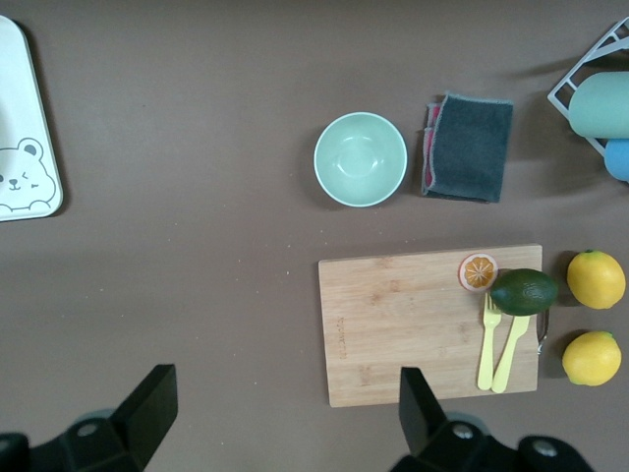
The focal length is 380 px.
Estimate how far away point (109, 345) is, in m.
0.593
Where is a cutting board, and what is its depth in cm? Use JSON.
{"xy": [396, 312], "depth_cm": 56.9}
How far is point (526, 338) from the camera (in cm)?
57.7
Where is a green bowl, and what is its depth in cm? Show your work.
Position in the image: (361, 147)
Endpoints: (360, 112), (360, 206)
Size in the image = 206 - 112 = 94 px
Actual size ~ 12.1 cm
Distance from the camera = focal length * actual size / size in the image = 380 * 12.1 / 94 = 48.9 cm
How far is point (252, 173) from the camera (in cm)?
54.5
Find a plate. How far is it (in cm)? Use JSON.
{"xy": [29, 174], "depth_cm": 53.9}
